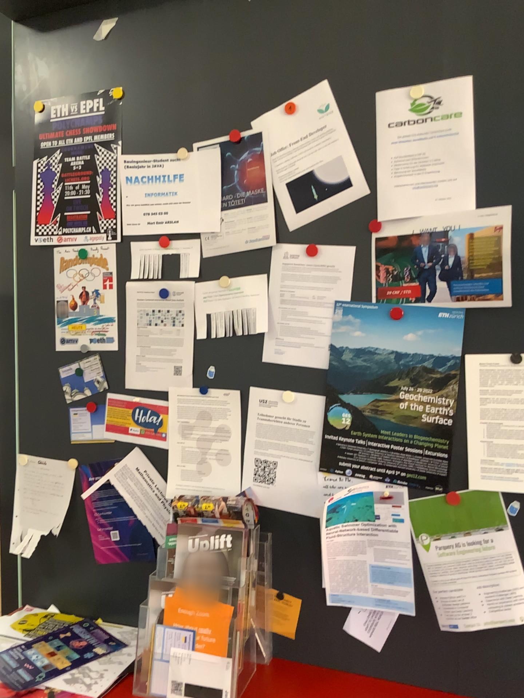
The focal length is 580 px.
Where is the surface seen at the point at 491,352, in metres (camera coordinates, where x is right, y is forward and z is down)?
(0.50, 1.26, 0.02)

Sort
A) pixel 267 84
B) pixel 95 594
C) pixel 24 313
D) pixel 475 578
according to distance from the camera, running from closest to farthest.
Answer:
pixel 475 578 → pixel 267 84 → pixel 95 594 → pixel 24 313

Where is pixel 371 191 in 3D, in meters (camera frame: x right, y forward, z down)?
(0.26, 1.35, -0.35)

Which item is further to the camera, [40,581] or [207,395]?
[40,581]

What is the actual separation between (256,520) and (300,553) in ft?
0.44

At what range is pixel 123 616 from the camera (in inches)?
63.7

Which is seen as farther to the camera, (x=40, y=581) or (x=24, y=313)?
(x=24, y=313)

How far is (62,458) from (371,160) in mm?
1197

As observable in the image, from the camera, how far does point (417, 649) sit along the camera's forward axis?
1329 millimetres

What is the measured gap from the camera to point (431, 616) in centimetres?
131

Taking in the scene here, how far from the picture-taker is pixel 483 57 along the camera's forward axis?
126 centimetres

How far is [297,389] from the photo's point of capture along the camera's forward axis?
4.69 feet

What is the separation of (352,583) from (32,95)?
5.30 ft

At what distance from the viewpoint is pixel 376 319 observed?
1355 mm

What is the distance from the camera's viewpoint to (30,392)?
2.24 m

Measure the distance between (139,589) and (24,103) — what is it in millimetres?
1696

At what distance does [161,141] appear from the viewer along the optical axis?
5.11 ft

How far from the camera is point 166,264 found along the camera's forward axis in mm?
1553

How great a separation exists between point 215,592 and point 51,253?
104cm

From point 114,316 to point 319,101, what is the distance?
78cm

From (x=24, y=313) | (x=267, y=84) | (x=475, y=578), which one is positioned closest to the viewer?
(x=475, y=578)

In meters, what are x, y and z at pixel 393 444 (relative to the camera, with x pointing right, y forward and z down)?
(0.31, 1.35, 0.24)

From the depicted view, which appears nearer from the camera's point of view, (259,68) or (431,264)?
(431,264)
